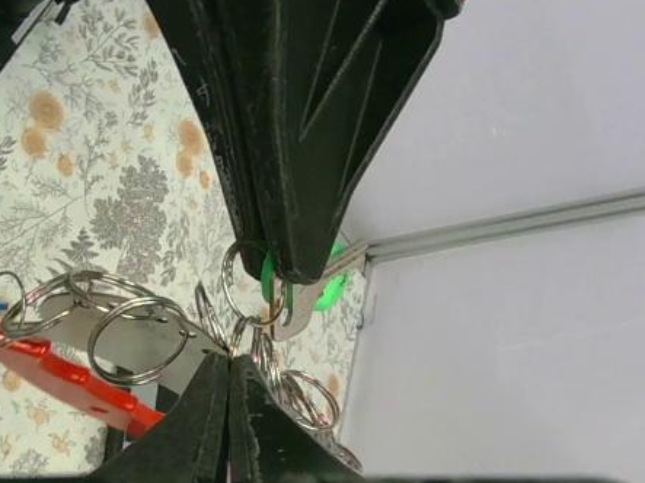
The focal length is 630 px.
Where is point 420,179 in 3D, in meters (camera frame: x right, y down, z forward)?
(0.156, -0.100, 1.090)

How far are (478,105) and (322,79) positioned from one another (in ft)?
2.78

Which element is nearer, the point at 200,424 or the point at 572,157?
the point at 200,424

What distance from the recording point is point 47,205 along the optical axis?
0.58 metres

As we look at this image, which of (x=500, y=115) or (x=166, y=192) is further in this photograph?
(x=500, y=115)

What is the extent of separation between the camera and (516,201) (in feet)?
3.58

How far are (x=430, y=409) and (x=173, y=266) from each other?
0.48 meters

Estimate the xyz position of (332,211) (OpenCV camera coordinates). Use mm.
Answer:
(2, -8, 170)

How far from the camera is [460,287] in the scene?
1.10 metres

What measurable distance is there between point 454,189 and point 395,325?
0.814 feet

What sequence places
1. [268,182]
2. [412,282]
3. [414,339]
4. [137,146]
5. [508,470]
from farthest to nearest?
[412,282]
[414,339]
[508,470]
[137,146]
[268,182]

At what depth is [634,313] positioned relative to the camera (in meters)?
0.93

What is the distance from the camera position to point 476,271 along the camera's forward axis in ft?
3.62

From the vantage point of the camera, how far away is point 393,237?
1210 mm

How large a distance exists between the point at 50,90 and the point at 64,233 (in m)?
0.14

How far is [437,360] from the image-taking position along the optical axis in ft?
3.37

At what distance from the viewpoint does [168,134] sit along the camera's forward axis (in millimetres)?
753

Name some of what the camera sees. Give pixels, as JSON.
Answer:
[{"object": "green key", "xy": [329, 291]}, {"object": "keyring", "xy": [140, 339]}]
